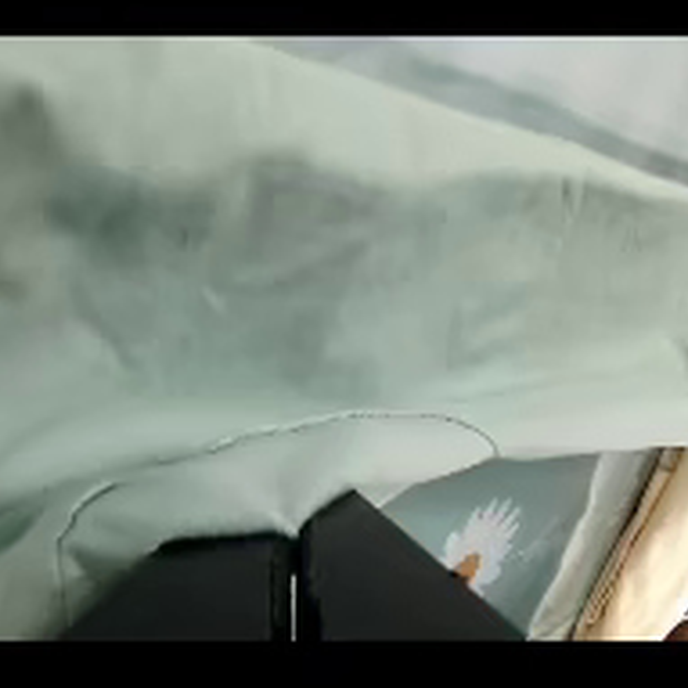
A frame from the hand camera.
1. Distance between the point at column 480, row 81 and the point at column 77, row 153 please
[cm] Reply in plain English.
Going straight from the point at column 480, row 81 to the point at column 77, row 153 covers 16.9 centimeters.
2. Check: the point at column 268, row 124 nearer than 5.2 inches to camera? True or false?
False
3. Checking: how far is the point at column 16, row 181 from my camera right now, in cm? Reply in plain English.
The point at column 16, row 181 appears at a camera distance of 21.3 centimeters.
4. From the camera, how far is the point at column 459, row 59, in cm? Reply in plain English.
Seen from the camera, the point at column 459, row 59 lies at a depth of 31.3 centimeters.
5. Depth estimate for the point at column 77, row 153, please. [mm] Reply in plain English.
The distance between the lens and the point at column 77, row 153 is 220 millimeters.
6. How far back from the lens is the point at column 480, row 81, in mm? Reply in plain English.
The distance from the camera to the point at column 480, row 81 is 328 millimeters.
